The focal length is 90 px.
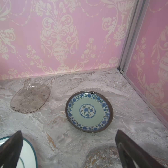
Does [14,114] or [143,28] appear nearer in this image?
[14,114]

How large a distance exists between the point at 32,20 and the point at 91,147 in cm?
46.6

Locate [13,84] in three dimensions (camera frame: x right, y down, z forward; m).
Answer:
(-0.358, 0.000, 0.425)

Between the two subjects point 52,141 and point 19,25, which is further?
point 19,25

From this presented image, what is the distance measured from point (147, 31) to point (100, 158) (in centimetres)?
43.8

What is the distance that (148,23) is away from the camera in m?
0.394

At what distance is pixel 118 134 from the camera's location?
99 mm

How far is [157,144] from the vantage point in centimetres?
27.1

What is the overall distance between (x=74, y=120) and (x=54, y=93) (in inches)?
5.94

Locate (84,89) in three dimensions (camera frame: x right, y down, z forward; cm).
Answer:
(0.0, 2.4, 40.7)

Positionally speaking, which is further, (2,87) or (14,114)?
(2,87)

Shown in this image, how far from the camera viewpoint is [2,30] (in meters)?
0.343

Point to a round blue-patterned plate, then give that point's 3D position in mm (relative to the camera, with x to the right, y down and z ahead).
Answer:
(89,111), at (16, 86, 326)

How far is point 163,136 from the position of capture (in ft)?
0.941

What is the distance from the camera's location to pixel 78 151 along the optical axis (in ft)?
0.796

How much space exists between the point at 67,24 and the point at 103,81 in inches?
10.98

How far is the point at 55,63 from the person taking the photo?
0.481 metres

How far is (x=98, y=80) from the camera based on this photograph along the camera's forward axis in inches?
17.91
